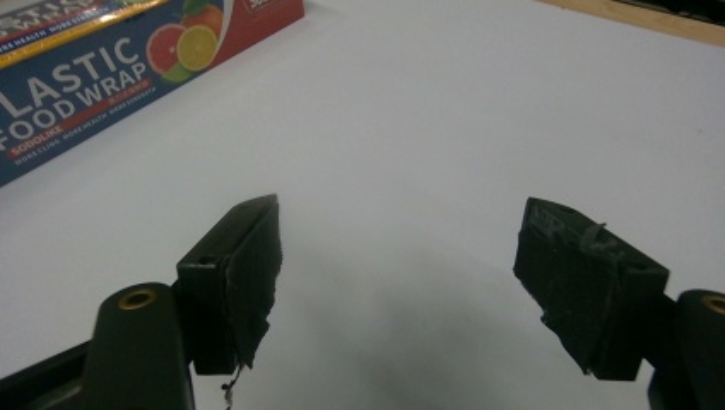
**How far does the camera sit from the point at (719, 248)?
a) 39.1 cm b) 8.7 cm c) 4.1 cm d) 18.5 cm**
d)

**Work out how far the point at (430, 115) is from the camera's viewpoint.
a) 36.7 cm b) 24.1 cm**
b)

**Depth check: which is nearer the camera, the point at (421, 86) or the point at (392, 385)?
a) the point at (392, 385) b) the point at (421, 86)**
a)

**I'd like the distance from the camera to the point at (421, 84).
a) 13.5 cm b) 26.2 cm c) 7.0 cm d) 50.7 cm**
b)

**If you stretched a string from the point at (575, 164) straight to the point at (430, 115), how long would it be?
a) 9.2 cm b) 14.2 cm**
a)

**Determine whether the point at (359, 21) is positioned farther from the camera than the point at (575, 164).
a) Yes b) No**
a)

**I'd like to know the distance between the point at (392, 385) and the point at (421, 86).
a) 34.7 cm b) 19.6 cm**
b)

